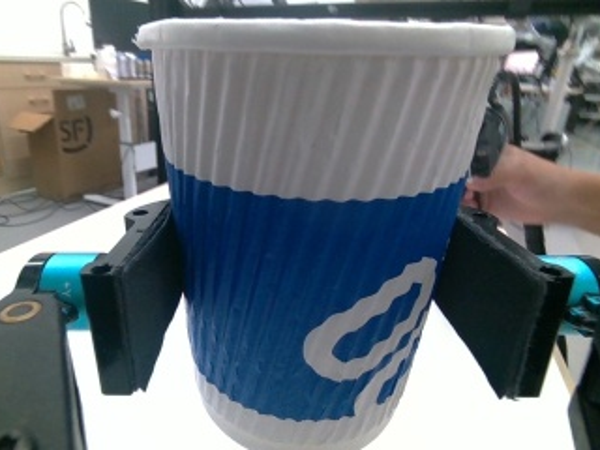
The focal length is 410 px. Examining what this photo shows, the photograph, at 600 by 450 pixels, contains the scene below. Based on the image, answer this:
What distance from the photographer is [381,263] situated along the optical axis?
0.227 ft

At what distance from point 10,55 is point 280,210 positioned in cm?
304.2

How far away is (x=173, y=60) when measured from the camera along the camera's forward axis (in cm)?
6.0

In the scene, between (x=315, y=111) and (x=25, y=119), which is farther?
(x=25, y=119)

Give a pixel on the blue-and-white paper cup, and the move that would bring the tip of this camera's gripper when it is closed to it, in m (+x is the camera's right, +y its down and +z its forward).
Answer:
(321, 233), offset (0.003, -0.006, -0.049)

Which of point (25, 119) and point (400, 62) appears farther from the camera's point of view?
point (25, 119)

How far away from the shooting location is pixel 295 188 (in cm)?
6.1

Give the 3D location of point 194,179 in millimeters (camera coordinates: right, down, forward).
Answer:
(-18, -8, 69)

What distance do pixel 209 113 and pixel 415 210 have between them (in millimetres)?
36

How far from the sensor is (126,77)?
2090mm

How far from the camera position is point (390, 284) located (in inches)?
2.83

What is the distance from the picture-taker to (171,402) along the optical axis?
25.4 centimetres

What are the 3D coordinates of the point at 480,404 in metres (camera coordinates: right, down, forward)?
(0.119, 0.119, 0.278)

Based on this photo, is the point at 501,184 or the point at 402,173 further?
the point at 501,184

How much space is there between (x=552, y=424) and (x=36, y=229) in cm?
229.2

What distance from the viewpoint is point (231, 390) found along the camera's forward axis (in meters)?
0.086

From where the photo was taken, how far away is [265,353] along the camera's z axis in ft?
0.254

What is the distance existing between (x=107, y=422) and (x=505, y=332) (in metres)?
0.241
